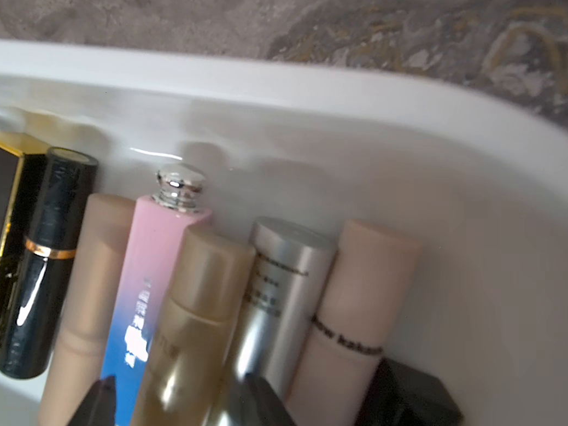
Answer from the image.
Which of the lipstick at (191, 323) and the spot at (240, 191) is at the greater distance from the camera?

The spot at (240, 191).

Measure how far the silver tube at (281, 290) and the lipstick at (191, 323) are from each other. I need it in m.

Around 0.025m.

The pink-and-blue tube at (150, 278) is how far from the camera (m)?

Around 0.103m.

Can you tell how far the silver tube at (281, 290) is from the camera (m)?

Around 0.100m.

